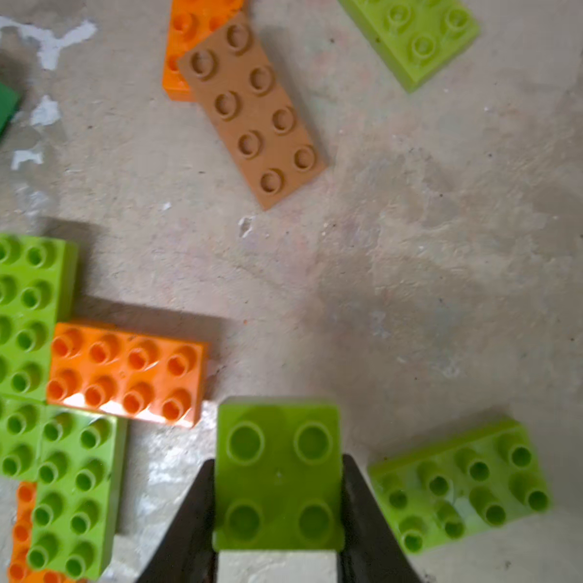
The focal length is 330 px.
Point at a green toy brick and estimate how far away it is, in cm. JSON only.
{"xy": [279, 446], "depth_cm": 7.8}
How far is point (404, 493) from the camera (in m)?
0.13
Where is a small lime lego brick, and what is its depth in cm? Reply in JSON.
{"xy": [466, 484], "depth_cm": 12.9}
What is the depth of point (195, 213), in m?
0.15
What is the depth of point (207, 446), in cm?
14.9
